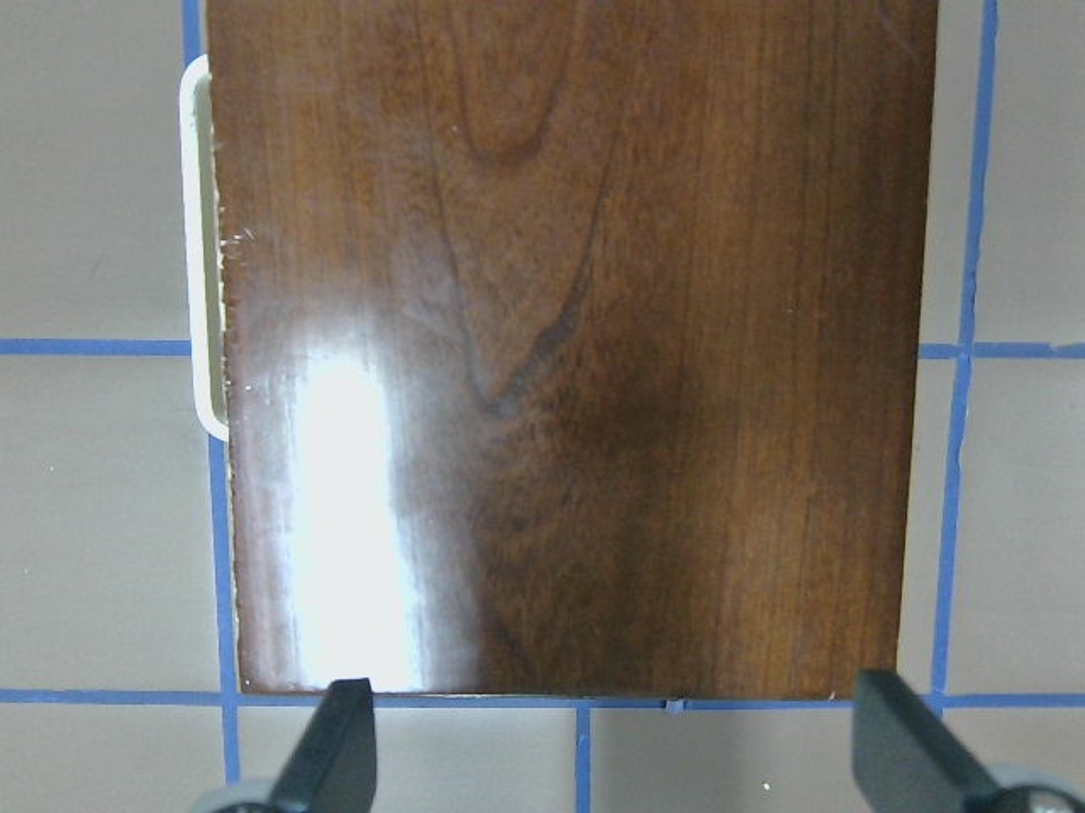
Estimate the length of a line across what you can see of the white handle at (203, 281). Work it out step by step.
Physical size ≈ 16.8 cm
Endpoints: (193, 62), (211, 434)
Size in the image = √((211 - 193)² + (434 - 62)²) = 372 px
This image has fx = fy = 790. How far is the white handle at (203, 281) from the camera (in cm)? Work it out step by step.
Depth = focal length × physical size / size in the image = 790 × 16.8 / 372 = 35.7 cm
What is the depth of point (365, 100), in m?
0.280
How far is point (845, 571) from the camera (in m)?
0.306
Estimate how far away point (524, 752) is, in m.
0.541
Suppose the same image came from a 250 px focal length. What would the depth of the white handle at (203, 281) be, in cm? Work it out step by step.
Depth = focal length × physical size / size in the image = 250 × 16.8 / 372 = 11.3 cm
